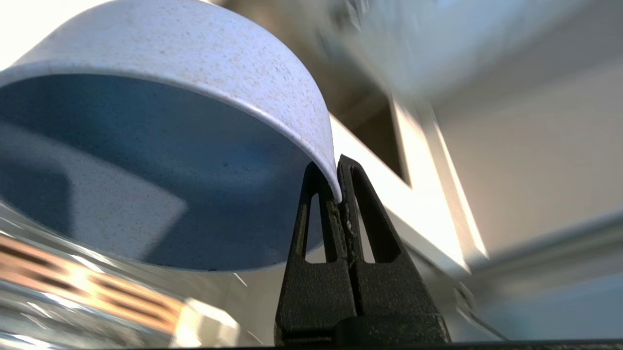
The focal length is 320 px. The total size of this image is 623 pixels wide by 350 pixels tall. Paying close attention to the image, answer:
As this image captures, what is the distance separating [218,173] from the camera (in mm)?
191

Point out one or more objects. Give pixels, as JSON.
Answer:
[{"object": "pale blue bowl", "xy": [160, 146]}]
